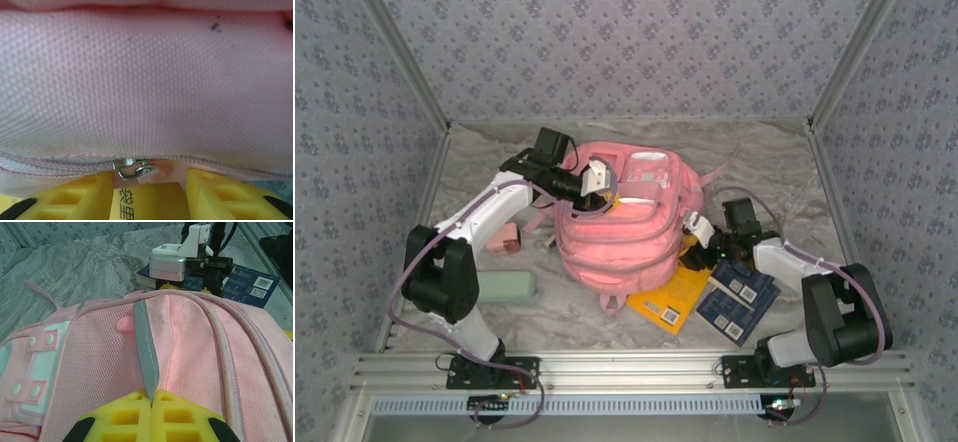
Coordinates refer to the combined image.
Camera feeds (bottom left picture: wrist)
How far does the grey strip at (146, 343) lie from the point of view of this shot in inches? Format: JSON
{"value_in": 4.3}
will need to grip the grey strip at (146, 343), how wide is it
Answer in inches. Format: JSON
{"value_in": 0.4}
